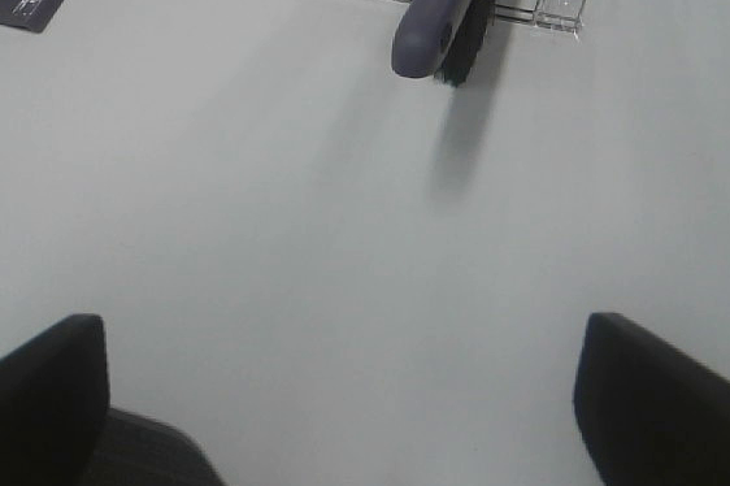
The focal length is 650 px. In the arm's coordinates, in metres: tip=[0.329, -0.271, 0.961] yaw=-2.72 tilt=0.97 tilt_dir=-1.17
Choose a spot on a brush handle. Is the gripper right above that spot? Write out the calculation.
Brush handle: at (425, 34)
Going straight down, the gripper lands: below the picture
Gap right in the picture ≈ 0.053 m
Gap up in the picture ≈ 0.228 m
Picture right, in the arm's axes = (cos(yaw), sin(yaw)) = (cos(-2.72), sin(-2.72)) = (-0.912, -0.409)
Picture up, in the arm's axes = (-sin(yaw), cos(yaw)) = (0.409, -0.912)
Move = gap right × picture right + gap up × picture up = 0.053 × (-0.912, -0.409) + 0.228 × (0.409, -0.912) = (0.045, -0.230) m
New position = tip + move = (0.329, -0.271) + (0.045, -0.230) = (0.374, -0.501) m
Distance to move = √(0.045² + (-0.230)²) = 0.234 m
Lined up (within 0.02 m)? 0.234 ≥ 0.02, so no
